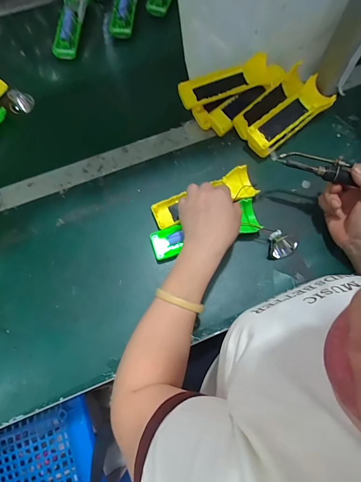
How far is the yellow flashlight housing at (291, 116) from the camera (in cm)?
47.6
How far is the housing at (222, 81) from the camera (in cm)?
46.4
